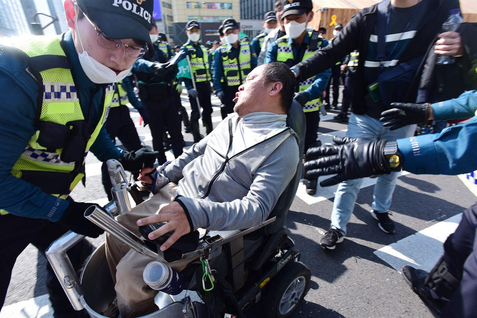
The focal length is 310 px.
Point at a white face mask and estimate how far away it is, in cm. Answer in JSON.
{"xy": [97, 67], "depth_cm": 75.0}
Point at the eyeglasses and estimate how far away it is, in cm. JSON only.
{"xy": [117, 43], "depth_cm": 72.5}
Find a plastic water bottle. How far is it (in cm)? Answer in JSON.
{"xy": [450, 28], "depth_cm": 95.7}
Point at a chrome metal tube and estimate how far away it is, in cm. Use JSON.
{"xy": [66, 267], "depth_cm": 71.2}
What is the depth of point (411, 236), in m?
1.394
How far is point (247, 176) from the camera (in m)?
0.863
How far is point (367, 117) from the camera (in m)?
1.221
